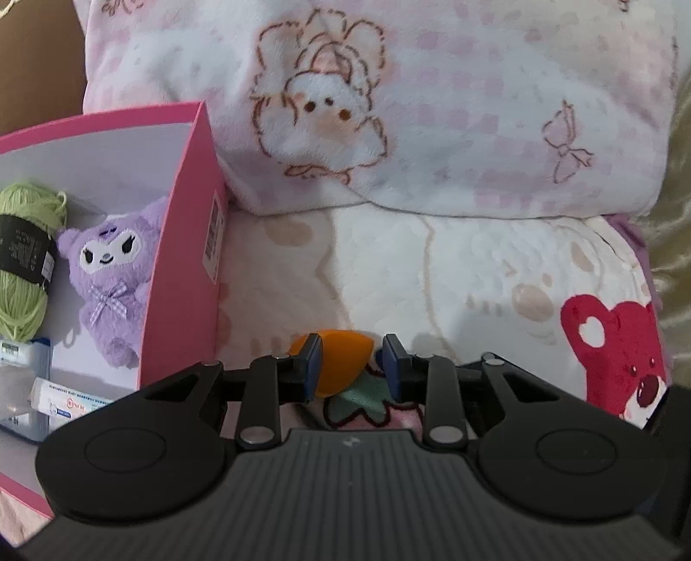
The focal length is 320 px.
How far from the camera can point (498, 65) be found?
188 millimetres

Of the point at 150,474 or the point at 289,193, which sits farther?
the point at 289,193

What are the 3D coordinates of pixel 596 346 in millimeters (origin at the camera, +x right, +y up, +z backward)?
(234, -76, -232)

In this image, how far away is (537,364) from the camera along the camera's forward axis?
0.22 meters

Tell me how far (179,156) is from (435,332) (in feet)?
0.68

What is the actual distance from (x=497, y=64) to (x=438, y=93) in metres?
0.06

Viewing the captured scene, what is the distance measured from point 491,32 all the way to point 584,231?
0.787 ft

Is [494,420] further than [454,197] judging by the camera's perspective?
No

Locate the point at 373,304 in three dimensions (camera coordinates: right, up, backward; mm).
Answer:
(17, -26, -223)

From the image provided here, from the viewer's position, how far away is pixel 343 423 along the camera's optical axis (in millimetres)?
186

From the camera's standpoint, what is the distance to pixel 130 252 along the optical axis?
0.17 meters

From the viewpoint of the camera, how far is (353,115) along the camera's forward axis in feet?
0.64

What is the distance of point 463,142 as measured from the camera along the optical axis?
0.22 metres

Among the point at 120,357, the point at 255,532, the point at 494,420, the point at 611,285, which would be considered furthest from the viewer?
the point at 611,285

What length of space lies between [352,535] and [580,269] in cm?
33.4

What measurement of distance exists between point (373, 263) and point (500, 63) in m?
0.18

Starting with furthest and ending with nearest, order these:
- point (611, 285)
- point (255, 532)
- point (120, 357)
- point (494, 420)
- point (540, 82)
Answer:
point (611, 285), point (540, 82), point (120, 357), point (494, 420), point (255, 532)

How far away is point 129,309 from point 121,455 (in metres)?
0.15

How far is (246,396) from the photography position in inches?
2.97

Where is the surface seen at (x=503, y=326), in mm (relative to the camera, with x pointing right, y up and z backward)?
(122, -47, -231)

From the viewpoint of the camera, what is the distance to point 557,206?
0.883 feet

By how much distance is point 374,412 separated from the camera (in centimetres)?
19.2

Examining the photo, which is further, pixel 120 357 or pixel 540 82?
pixel 540 82
